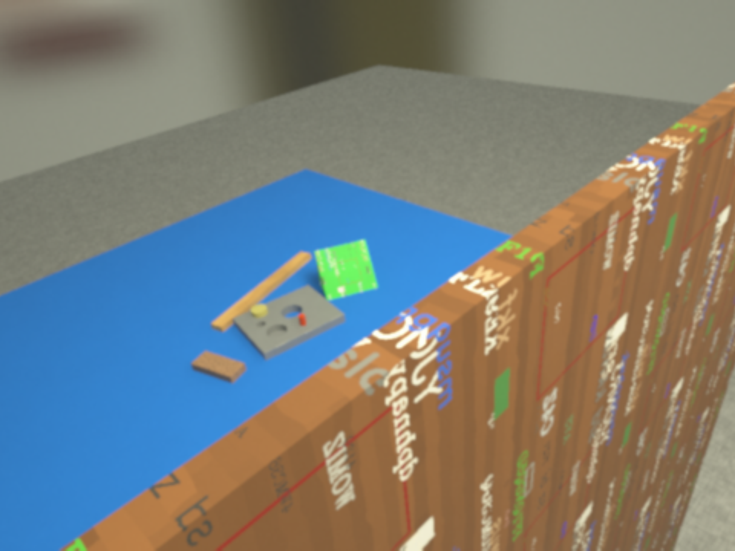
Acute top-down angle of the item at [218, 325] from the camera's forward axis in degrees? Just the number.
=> 34
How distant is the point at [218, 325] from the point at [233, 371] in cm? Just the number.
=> 13
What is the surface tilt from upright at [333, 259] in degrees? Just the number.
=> 38
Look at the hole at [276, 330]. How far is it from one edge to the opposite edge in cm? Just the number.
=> 3
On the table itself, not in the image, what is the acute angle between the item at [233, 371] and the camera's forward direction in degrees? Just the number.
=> 58
